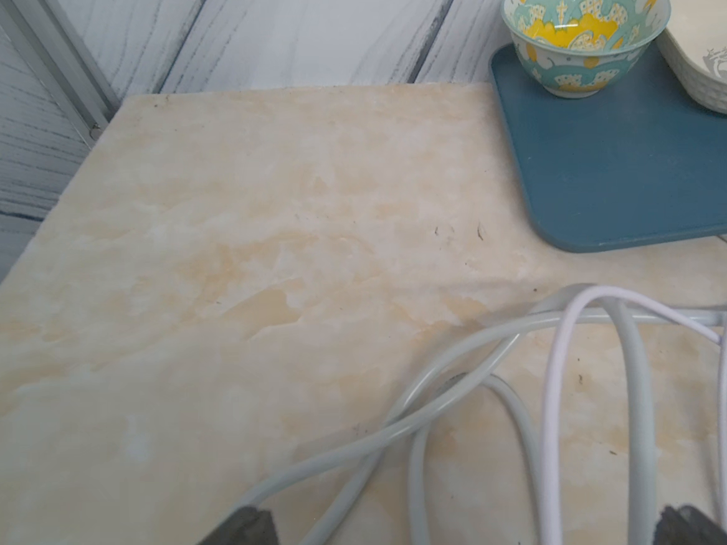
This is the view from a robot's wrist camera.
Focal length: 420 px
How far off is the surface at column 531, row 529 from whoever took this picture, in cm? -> 15.5 centimetres
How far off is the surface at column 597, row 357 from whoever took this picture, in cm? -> 18.8 centimetres
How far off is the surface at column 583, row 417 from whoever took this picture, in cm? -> 17.4 centimetres
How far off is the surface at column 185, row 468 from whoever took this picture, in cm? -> 19.9 centimetres
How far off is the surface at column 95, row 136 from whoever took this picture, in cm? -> 42.8 centimetres
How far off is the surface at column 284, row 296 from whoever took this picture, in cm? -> 24.6 centimetres
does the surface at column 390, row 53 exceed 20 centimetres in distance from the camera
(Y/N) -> Y
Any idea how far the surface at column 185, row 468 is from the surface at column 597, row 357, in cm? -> 19.3 centimetres
